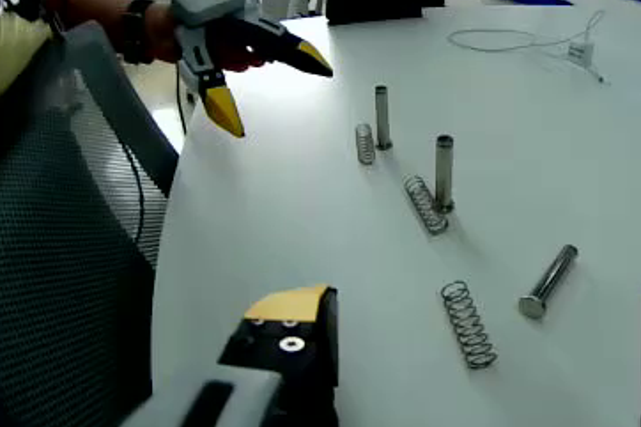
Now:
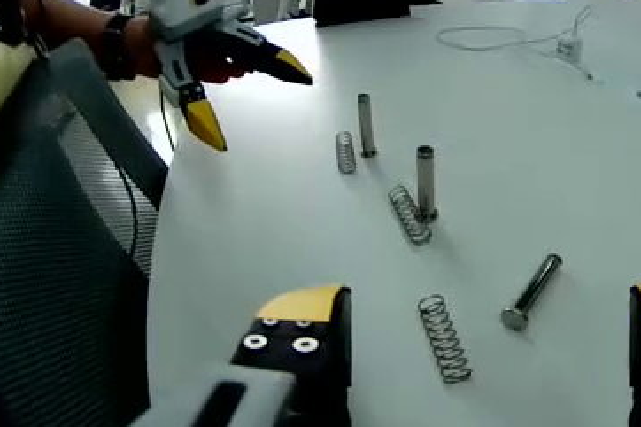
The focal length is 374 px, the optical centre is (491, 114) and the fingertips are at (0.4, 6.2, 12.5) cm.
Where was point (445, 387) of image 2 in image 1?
[468, 372]
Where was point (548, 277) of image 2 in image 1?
[564, 267]
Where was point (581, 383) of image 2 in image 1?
[593, 378]
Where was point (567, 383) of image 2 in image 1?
[584, 373]
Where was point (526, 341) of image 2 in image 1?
[543, 330]
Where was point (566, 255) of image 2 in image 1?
[580, 247]
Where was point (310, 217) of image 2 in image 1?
[327, 205]
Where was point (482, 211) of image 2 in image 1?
[497, 204]
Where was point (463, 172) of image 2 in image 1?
[475, 170]
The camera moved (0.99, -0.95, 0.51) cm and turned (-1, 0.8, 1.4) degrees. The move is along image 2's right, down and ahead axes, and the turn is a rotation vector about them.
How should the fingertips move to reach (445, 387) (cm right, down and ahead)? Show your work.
In image 1: (468, 372)
Lens distortion: too large to triangulate
Estimated depth ≈ 14.9 cm
Right of the camera ≈ -2.3 cm
Down from the camera ≈ 13.5 cm
From the fingertips = (right, down, depth) - fingertips = (-2.3, 13.5, 14.9) - (0.4, 6.2, 12.5) = (-2.7, 7.3, 2.4) cm
Between the fingers? no
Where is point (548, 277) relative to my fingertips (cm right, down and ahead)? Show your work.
In image 1: (564, 267)
Lens distortion: large, but it has little effect on this depth
With the camera's turn undone = (564, 267) rotated by (1, -0.8, -1.4) degrees = (562, 257)
Shift in y = 257 - 277 = -20 px
Pixels from centre = 257 - 114 = 143 px
Depth = (focal length × move down - pixels from centre × move ahead) / shift = (374 × (-0.95) - 143 × 0.51) / (-20) = (-355.3 - 72.93) / (-20) = -428.23 / (-20) = 21.4 cm
Right of the camera ≈ 3.5 cm
Down from the camera ≈ 10.0 cm
From the fingertips = (right, down, depth) - fingertips = (3.5, 10.0, 21.4) - (0.4, 6.2, 12.5) = (3.1, 3.8, 8.9) cm
Between the fingers? no
